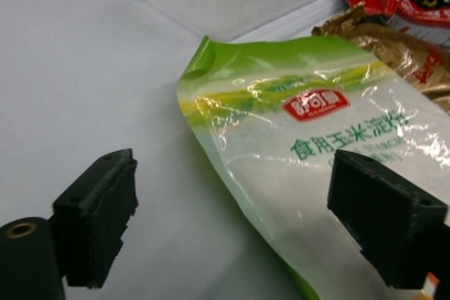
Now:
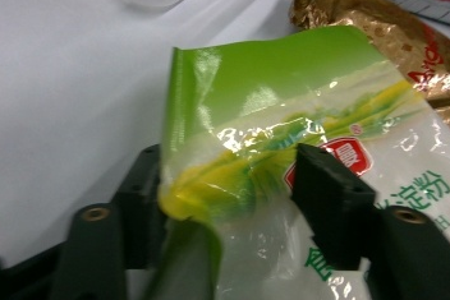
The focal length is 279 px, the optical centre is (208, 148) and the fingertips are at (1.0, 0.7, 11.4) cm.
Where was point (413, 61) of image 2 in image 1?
[416, 65]
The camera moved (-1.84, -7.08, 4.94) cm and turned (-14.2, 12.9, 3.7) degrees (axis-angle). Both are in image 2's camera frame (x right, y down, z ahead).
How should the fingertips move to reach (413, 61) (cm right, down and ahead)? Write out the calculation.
Same point in image 1: (416, 65)
Lens distortion: small
Corrected for the turn = (416, 65) rotated by (14.2, -12.9, -3.7) degrees = (340, -12)
Shift in x = 340 - 413 = -73 px
Pixels from centre = 340 - 208 = 132 px
Depth = (focal length * move right - pixels from centre * move ahead) / shift = (279 * (-1.84) - 132 * 4.94) / (-73) = (-513.36 - 652.08) / (-73) = -1165.44 / (-73) = 16.0 cm
Right of the camera ~ 12.0 cm
Down from the camera ~ -5.0 cm
Offset = (right, down, depth) - fingertips = (12.0, -5.0, 16.0) - (1.0, 0.7, 11.4) = (11.0, -5.7, 4.6) cm
Is that point where the fingertips would close? no
